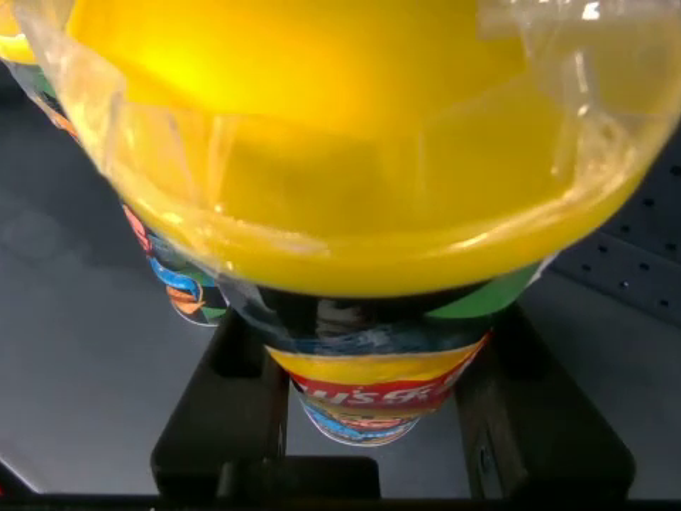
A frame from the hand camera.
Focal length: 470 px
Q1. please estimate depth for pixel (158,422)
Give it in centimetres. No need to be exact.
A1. 24 centimetres

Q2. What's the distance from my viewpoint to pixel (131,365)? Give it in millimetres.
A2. 266 millimetres

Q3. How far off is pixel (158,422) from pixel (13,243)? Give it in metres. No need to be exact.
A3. 0.18 metres

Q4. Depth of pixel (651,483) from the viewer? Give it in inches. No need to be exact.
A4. 9 inches

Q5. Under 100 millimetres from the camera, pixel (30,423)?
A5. no

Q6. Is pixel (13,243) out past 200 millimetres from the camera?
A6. yes

